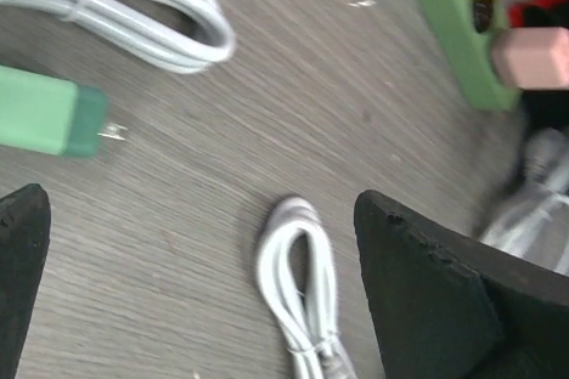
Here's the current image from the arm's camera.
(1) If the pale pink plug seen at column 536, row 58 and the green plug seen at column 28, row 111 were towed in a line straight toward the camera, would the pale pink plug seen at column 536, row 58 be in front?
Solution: No
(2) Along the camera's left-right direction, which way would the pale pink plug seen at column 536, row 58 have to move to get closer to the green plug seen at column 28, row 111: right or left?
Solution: Left
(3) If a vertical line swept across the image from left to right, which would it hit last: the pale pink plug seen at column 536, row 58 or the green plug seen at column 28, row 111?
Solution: The pale pink plug
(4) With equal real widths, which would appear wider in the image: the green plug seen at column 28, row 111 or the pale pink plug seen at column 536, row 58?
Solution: The green plug
